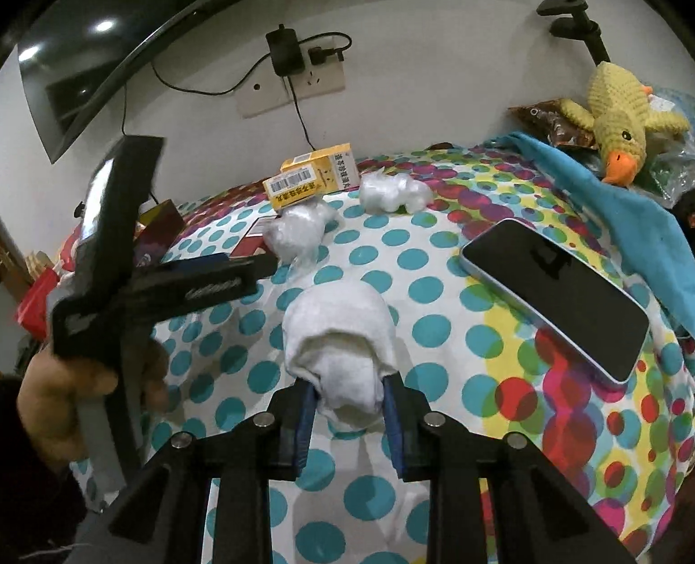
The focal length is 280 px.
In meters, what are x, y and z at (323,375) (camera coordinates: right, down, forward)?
(-0.009, 0.034, 0.098)

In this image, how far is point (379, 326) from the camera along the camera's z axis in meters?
0.105

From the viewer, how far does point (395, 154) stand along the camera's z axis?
1.256 feet

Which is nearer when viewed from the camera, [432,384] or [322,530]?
[322,530]

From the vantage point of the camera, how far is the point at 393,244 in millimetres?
233

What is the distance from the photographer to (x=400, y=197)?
0.249 m

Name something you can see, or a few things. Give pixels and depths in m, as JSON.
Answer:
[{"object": "dark-screened phone", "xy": [558, 292], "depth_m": 0.144}]

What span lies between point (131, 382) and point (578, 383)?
25.3 centimetres

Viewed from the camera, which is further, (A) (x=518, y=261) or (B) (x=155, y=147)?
(A) (x=518, y=261)

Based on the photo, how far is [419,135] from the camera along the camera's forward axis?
0.368m

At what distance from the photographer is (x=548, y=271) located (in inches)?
6.18

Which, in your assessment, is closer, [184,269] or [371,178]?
[184,269]

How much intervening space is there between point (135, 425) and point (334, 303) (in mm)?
147

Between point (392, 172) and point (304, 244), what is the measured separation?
181 millimetres

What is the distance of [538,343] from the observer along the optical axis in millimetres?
136

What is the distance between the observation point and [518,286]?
15.7 centimetres

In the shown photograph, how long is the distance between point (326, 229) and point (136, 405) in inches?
8.90

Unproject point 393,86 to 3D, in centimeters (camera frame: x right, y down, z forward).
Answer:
(6.4, -27.8, 31.8)
